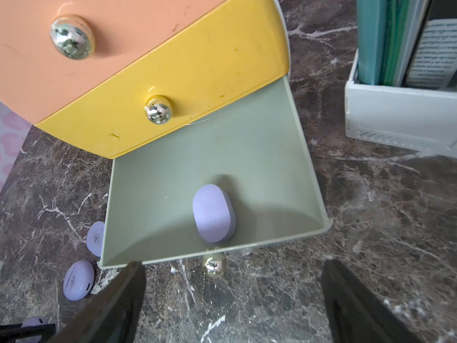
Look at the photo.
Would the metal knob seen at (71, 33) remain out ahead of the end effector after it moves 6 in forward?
no

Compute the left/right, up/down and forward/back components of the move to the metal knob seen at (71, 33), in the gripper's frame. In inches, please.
Shift 3.6 in left, 3.3 in up and 3.1 in forward.

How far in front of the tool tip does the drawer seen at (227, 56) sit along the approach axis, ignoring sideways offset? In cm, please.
Something like 11.9 cm.

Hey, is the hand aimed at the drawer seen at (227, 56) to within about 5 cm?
no

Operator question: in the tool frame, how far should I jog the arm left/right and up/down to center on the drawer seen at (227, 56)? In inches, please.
The sideways and vertical offset from the gripper's axis to the drawer seen at (227, 56) is 0.1 in left and 2.7 in up.

